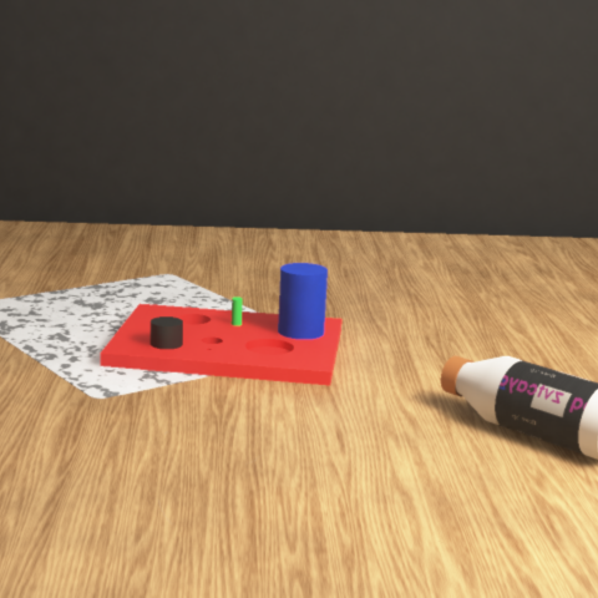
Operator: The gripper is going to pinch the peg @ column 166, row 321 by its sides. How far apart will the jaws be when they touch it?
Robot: 2.9 centimetres
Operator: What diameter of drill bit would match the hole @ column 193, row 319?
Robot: 3.2 centimetres
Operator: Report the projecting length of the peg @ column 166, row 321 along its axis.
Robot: 2.1 centimetres
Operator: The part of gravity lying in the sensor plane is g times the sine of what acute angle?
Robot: 73 degrees
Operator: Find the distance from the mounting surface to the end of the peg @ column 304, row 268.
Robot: 5.9 centimetres
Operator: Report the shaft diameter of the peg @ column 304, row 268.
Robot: 4.2 centimetres
